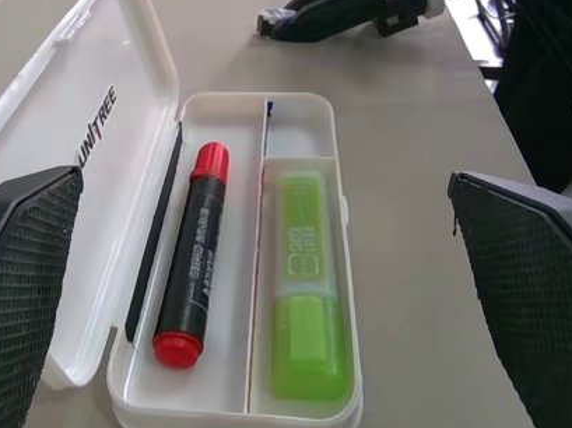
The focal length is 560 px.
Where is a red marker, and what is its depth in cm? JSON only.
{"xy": [179, 336], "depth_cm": 19.4}
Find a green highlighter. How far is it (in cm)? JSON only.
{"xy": [306, 347], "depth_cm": 19.0}
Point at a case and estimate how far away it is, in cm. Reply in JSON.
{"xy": [93, 101], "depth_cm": 22.5}
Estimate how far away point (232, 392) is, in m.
0.190
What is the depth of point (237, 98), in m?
0.319
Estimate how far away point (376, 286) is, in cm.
22.9
